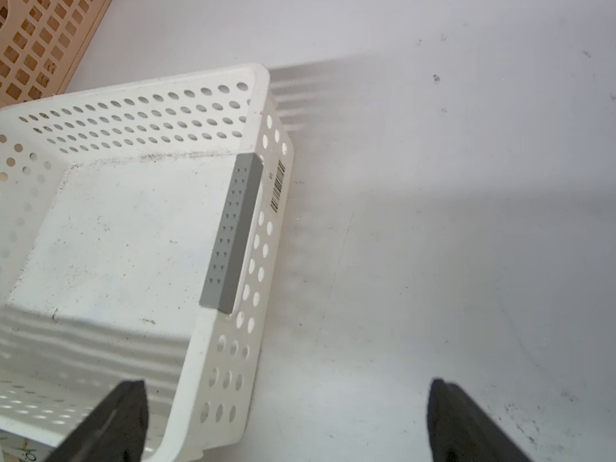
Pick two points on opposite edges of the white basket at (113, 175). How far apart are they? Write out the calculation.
Physical size ~ 22.4 cm
Edges: (33, 439), (153, 81)
Size in pixels = sqrt((153 - 33)**2 + (439 - 81)**2) = 378 px
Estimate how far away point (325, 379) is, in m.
0.23
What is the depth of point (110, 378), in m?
0.28
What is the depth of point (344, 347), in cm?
23.0
